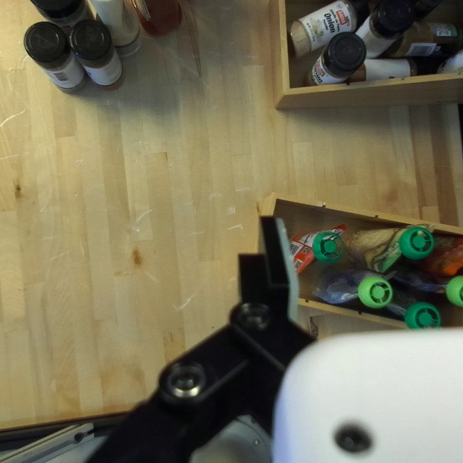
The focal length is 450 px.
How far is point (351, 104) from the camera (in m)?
0.604
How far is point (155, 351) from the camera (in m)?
0.589
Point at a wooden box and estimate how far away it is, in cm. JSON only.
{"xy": [371, 94], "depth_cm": 56.3}
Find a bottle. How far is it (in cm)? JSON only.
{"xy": [45, 44], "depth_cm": 47.8}
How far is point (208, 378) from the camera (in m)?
0.103
